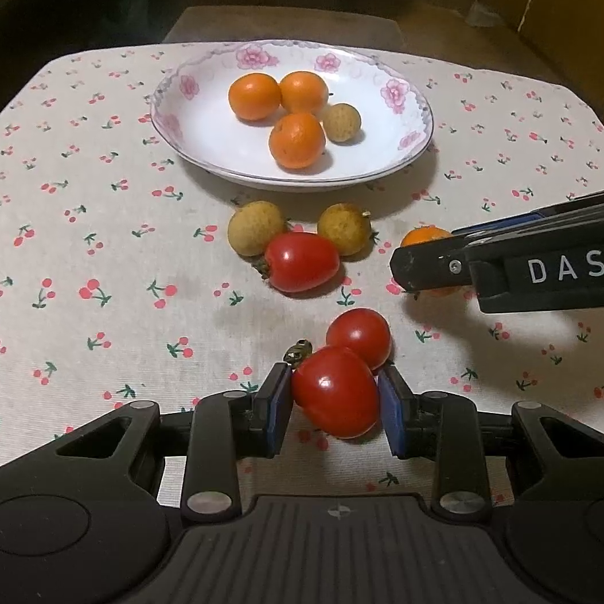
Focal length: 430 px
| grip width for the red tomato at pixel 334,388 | 1.1 inches |
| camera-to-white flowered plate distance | 10.5 inches |
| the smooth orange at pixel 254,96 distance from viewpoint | 10.4 inches |
